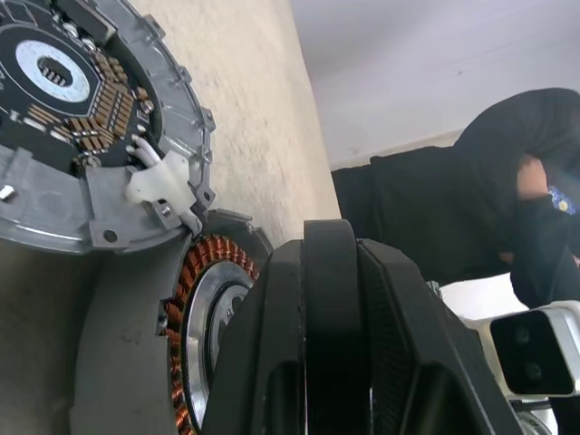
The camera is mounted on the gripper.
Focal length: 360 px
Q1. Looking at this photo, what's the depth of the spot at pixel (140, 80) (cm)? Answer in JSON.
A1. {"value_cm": 10}

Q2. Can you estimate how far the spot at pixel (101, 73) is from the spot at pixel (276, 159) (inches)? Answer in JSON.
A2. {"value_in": 7}

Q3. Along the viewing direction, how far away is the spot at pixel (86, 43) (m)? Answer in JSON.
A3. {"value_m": 0.09}

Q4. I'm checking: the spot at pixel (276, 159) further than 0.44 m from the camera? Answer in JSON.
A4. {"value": false}

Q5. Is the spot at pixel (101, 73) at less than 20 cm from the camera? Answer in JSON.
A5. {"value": true}

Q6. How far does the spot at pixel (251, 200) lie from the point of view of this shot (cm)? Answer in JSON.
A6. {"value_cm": 20}

